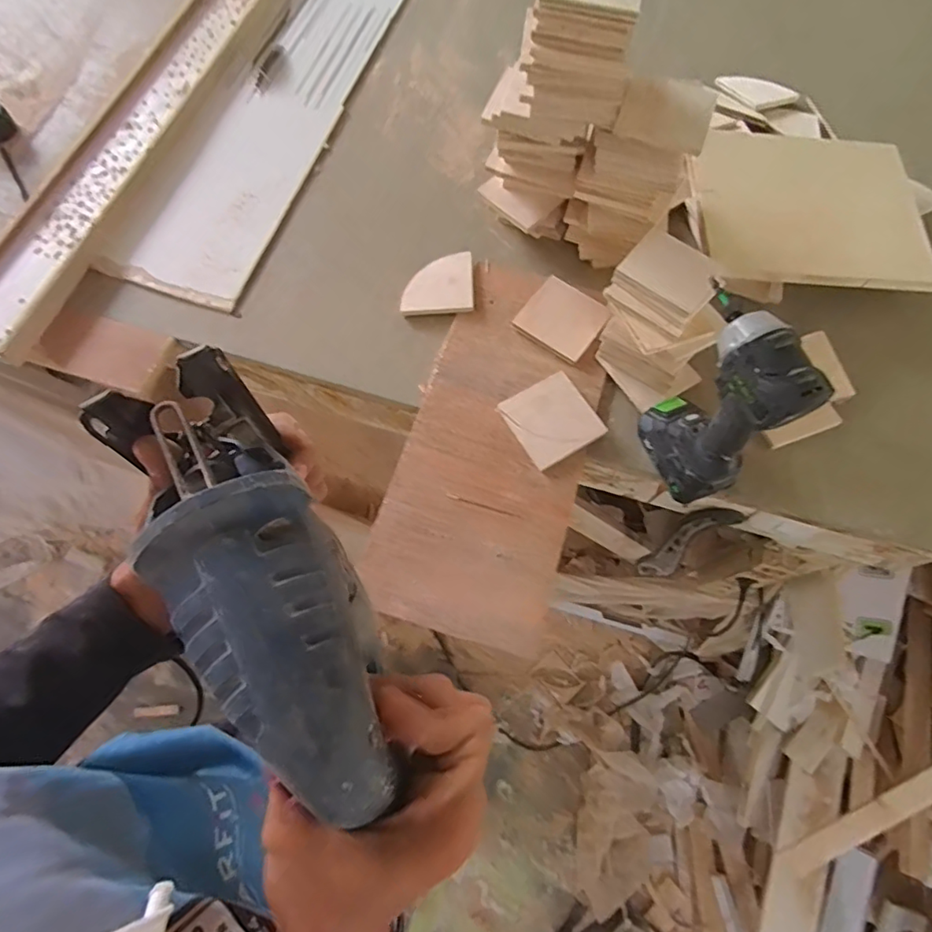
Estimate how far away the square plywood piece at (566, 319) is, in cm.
73.1
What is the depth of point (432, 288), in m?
0.767
